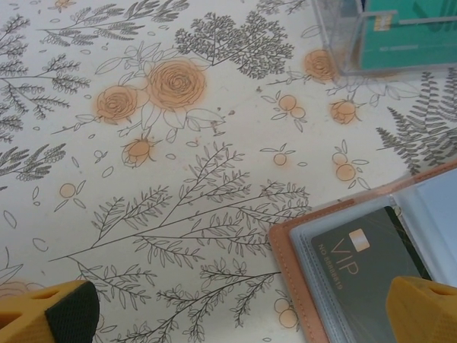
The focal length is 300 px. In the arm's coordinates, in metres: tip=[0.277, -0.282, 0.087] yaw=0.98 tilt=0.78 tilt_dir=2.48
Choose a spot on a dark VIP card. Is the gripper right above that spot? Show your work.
Dark VIP card: pixel (368, 251)
Where the gripper would land: (232, 291)
Error right in the picture: about 0.075 m
Error up in the picture: about 0.020 m
Picture right, in the arm's axes = (cos(yaw), sin(yaw)) = (cos(0.98), sin(0.98)) = (0.557, 0.830)
Picture up, in the arm's axes = (-sin(yaw), cos(yaw)) = (-0.830, 0.557)
Move = error right * picture right + error up * picture up = 0.075 * (0.557, 0.830) + 0.020 * (-0.830, 0.557) = (0.025, 0.073) m
New position = tip + move = (0.277, -0.282) + (0.025, 0.073) = (0.302, -0.209) m
Length of the move = sqrt(0.025^2 + 0.073^2) = 0.077 m
Lined up (within 0.02 m)? 0.077 >= 0.02, so no
